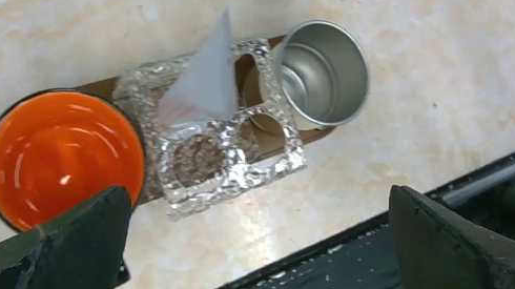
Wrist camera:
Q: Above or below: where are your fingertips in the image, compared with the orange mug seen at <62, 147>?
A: Below.
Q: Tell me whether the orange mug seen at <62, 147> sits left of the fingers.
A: Yes.
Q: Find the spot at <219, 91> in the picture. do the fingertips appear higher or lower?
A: Lower.
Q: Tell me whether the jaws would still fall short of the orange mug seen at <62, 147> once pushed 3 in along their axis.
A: Yes.
